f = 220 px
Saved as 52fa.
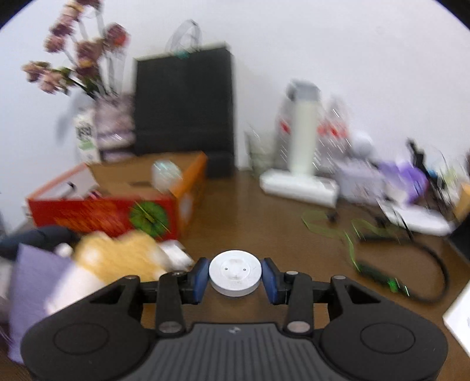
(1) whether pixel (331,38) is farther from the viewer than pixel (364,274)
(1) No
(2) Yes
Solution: (2)
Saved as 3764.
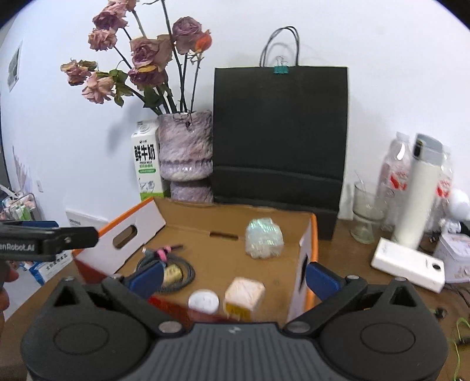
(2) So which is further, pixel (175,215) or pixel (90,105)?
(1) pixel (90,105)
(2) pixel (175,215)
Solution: (1)
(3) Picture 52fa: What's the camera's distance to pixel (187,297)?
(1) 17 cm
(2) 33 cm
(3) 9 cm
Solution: (3)
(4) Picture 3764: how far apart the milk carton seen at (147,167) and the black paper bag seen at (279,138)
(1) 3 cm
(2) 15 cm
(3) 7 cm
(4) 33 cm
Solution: (4)
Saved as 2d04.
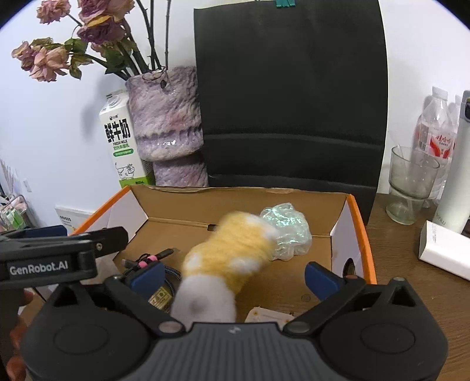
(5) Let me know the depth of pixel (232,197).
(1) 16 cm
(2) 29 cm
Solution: (2)
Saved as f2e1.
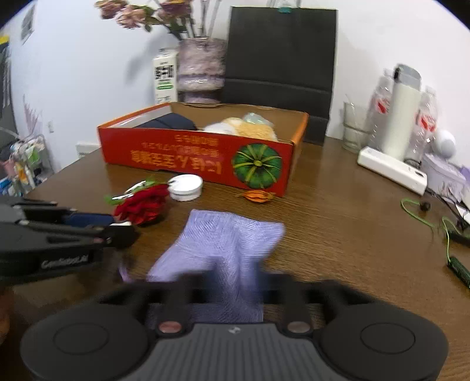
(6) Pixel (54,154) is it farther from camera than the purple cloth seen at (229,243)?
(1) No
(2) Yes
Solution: (2)
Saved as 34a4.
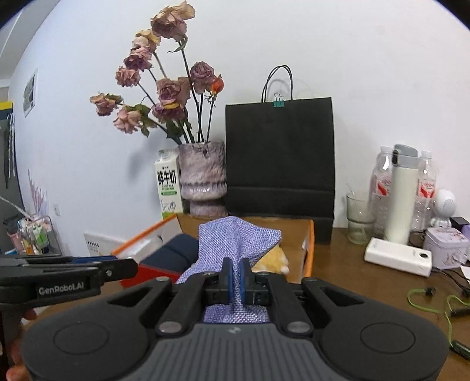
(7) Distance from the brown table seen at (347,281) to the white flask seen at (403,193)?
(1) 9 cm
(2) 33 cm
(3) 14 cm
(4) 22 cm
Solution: (4)
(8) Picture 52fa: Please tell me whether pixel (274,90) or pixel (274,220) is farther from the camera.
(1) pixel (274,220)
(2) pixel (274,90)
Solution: (2)
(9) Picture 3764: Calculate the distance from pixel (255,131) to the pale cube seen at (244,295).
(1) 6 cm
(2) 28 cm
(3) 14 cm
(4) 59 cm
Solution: (2)
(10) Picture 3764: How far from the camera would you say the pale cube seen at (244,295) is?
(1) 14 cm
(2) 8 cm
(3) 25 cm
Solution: (3)
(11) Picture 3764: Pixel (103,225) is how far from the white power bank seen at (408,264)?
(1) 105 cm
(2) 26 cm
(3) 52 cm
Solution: (1)
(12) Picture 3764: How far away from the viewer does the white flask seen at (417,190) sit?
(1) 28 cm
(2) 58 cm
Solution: (1)
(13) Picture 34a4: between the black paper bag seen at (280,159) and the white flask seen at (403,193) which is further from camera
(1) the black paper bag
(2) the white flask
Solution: (1)
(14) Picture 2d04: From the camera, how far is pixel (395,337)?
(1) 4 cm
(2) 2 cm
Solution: (1)
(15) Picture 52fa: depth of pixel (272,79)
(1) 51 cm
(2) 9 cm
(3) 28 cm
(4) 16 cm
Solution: (1)
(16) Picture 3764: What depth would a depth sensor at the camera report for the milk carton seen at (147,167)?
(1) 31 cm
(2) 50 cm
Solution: (2)
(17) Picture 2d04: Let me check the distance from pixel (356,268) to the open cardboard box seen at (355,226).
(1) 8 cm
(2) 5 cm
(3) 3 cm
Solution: (2)
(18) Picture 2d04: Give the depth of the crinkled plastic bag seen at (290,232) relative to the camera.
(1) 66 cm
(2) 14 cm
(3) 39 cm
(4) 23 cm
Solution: (4)
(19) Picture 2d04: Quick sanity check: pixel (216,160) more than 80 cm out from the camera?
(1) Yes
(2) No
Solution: (2)
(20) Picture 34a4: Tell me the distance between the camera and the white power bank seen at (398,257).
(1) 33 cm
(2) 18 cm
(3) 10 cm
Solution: (1)
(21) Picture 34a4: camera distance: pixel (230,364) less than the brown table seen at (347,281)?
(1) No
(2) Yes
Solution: (2)
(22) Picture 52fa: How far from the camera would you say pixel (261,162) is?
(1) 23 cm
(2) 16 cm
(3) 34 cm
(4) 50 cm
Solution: (4)
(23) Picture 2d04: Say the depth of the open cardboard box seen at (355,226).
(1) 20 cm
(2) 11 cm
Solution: (1)
